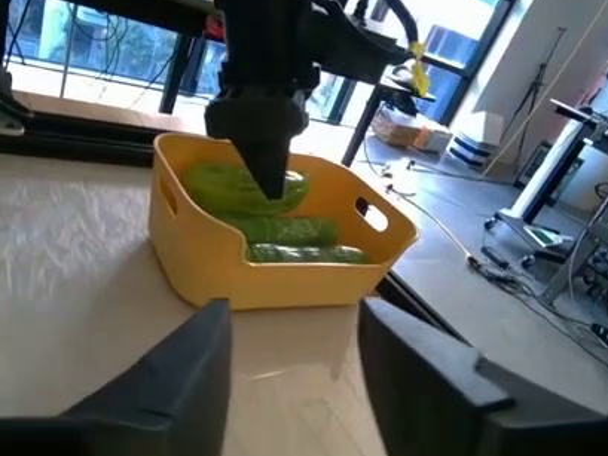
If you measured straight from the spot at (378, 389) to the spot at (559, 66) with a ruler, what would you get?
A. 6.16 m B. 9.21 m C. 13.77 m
A. 6.16 m
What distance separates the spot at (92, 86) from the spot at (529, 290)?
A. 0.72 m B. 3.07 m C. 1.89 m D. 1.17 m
B. 3.07 m
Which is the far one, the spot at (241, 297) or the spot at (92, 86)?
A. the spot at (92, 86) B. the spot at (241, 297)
A. the spot at (92, 86)
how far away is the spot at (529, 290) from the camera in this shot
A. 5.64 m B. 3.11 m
B. 3.11 m
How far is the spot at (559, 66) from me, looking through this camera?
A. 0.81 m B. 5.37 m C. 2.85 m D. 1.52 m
B. 5.37 m
